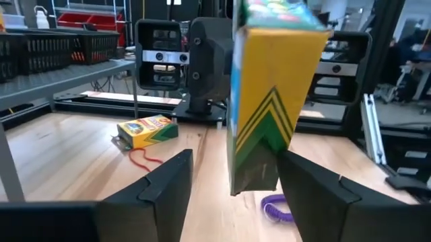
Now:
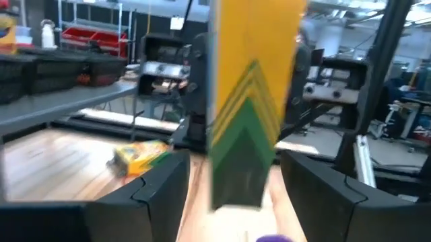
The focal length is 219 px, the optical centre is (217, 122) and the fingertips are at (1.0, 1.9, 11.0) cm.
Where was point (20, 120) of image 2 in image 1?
[16, 95]
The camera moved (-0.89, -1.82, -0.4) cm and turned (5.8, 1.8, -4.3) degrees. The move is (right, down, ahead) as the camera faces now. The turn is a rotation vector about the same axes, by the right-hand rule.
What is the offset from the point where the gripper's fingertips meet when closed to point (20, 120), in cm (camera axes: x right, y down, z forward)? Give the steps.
In image 1: (16, 95)
Lens distortion: small
Without the rotation = (16, 95) rotated by (-5.8, -1.8, 4.3) degrees = (7, 101)
Disparity in y = 101 - 120 = -19 px
Pixels from centre = 101 - 122 = -21 px
Depth = (focal length * move down - pixels from centre * move ahead) / disparity = (219 * (-1.82) - (-21) * (-0.4)) / (-19) = (-398.58 - 8.4) / (-19) = -406.98 / (-19) = 21.4 cm
Right of the camera: about -19.5 cm
Down from the camera: about -0.2 cm
Offset = (right, down, depth) - fingertips = (-19.5, -0.2, 21.4) - (1.0, 1.9, 11.0) = (-20.5, -2.1, 10.4) cm
Between the fingers? no
